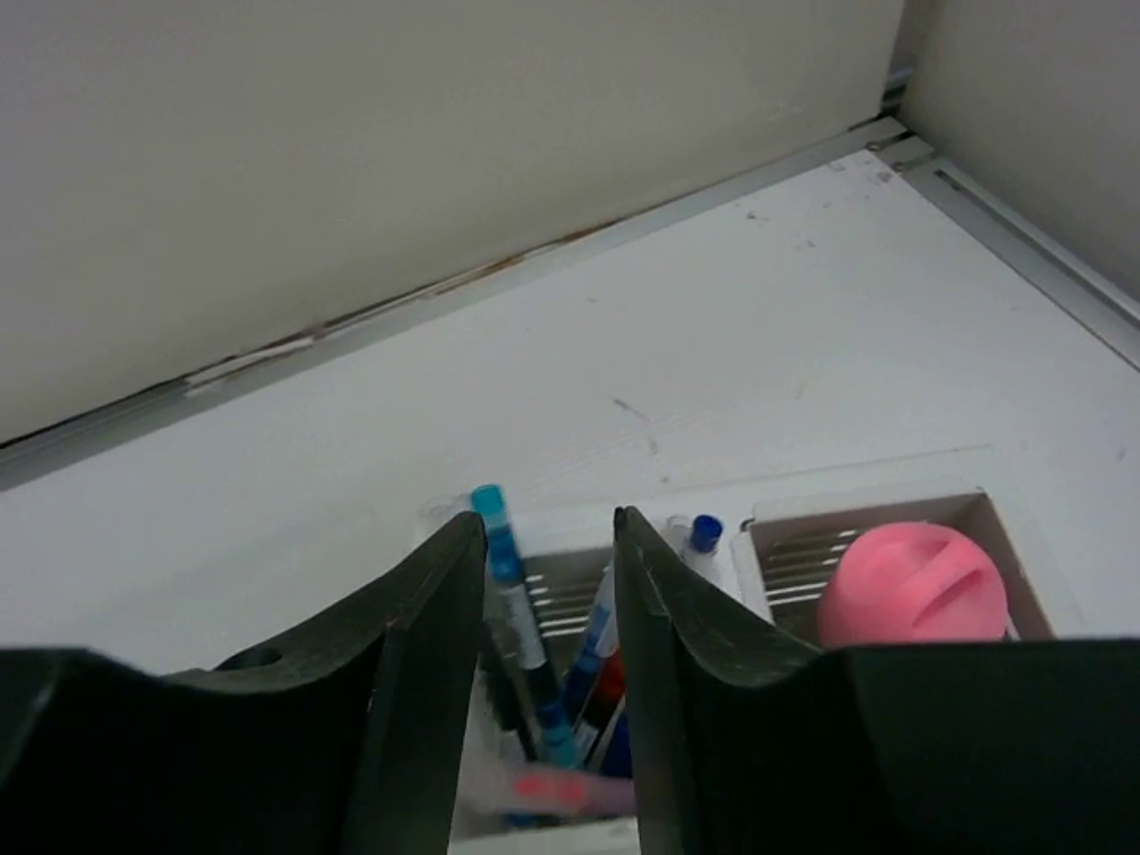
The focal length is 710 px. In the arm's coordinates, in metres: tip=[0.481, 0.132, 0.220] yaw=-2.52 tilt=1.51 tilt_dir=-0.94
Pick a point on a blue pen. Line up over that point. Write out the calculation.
Blue pen: pixel (504, 561)
Going straight down, the gripper lands at: (586, 651)
Error right in the image ~ -0.019 m
Error up in the image ~ 0.013 m
Image right, in the arm's axes = (cos(yaw), sin(yaw)) = (cos(-2.52), sin(-2.52)) = (-0.813, -0.582)
Image up, in the arm's axes = (-sin(yaw), cos(yaw)) = (0.582, -0.813)
Move = error right * image right + error up * image up = -0.019 * (-0.813, -0.582) + 0.013 * (0.582, -0.813) = (0.023, 0.000) m
Target = tip + move = (0.481, 0.132) + (0.023, 0.000) = (0.504, 0.132) m
Length of the move = sqrt(0.023**2 + 0.000**2) = 0.023 m
Lined up already (within 0.02 m)? 0.023 >= 0.02, so no
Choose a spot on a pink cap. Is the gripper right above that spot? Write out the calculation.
Pink cap: pixel (912, 579)
Going straight down, the gripper lands at: (586, 651)
Error right in the image ~ 0.086 m
Error up in the image ~ 0.001 m
Image right, in the arm's axes = (cos(yaw), sin(yaw)) = (cos(-2.52), sin(-2.52)) = (-0.813, -0.582)
Image up, in the arm's axes = (-sin(yaw), cos(yaw)) = (0.582, -0.813)
Move = error right * image right + error up * image up = 0.086 * (-0.813, -0.582) + 0.001 * (0.582, -0.813) = (-0.069, -0.051) m
Target = tip + move = (0.481, 0.132) + (-0.069, -0.051) = (0.412, 0.081) m
Length of the move = sqrt((-0.069)**2 + (-0.051)**2) = 0.086 m
Lined up (within 0.02 m)? 0.086 >= 0.02, so no
